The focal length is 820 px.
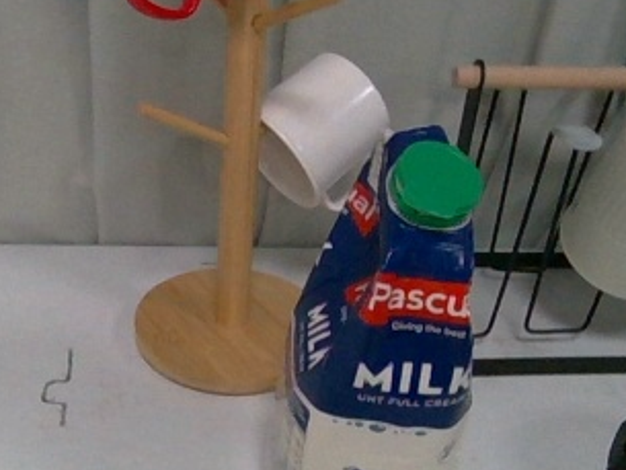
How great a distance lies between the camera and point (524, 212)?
2.070 ft

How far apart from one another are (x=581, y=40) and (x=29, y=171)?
38.7cm

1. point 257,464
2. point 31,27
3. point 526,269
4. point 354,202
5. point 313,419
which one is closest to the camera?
point 313,419

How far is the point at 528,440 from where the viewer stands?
0.493 meters

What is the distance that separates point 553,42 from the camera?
1.870 feet

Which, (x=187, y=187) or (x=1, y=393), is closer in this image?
(x=1, y=393)

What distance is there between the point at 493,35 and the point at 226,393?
29.5 centimetres

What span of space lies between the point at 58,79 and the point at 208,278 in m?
0.171

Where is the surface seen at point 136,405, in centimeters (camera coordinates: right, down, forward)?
(-10.5, 10.2, 47.7)

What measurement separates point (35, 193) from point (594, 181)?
371 millimetres

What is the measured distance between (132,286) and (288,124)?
0.188m

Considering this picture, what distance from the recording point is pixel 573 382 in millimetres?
545

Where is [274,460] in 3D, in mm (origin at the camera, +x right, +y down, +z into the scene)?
(-20, 113, 410)

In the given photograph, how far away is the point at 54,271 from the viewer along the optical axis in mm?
586

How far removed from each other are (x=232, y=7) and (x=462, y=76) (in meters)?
0.148

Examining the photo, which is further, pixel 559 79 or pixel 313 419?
pixel 559 79

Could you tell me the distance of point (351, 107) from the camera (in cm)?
48.6

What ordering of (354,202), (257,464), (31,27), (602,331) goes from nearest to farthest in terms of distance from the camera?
(354,202) < (257,464) < (31,27) < (602,331)

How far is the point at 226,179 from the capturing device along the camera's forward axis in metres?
0.477

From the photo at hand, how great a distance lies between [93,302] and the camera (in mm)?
559

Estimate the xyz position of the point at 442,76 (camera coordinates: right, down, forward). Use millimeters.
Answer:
(85, -106, 575)

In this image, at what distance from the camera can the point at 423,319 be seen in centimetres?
30.7

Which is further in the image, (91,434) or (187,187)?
(187,187)
